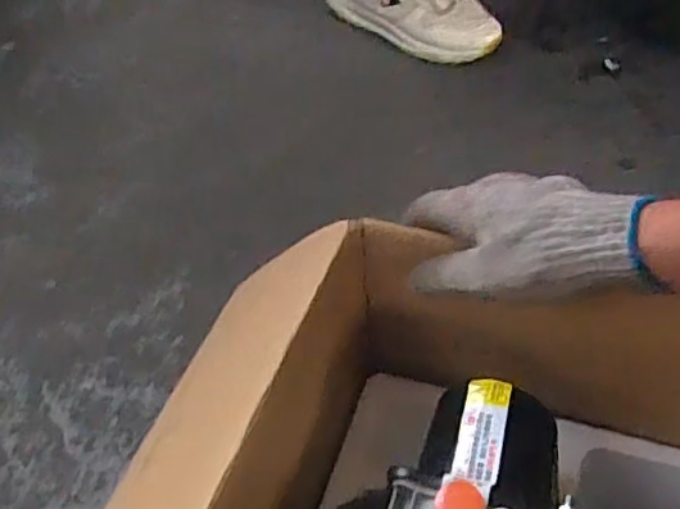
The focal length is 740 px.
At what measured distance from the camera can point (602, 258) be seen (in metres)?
0.384

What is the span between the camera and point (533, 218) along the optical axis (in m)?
0.400

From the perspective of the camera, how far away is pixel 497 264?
0.404 meters

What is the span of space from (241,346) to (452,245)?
150 mm

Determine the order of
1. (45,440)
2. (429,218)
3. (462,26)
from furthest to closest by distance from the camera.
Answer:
(462,26), (45,440), (429,218)

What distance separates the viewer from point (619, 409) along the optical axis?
0.515m

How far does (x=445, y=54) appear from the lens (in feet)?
3.484

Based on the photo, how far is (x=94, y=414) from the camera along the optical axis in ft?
2.426

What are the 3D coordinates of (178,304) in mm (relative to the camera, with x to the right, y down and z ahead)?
(-180, 56, 812)

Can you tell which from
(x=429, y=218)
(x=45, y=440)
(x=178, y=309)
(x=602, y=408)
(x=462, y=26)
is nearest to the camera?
(x=429, y=218)

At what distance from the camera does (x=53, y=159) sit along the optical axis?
1.170 metres

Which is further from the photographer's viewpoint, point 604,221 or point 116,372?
point 116,372

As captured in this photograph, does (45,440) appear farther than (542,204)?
Yes

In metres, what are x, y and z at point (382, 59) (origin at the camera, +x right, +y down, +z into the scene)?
(0.060, -0.281, 1.067)

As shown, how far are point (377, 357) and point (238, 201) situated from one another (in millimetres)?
405

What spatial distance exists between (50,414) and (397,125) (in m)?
0.572

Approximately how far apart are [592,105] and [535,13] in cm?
18.5

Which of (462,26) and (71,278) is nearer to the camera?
(71,278)

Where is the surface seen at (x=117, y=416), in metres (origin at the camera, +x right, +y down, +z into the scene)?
(-0.226, 0.164, 0.737)

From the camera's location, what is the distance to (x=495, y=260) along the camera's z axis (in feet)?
1.328

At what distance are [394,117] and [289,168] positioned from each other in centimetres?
17.7

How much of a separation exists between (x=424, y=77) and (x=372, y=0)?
0.466 feet

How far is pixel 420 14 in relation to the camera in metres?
1.062
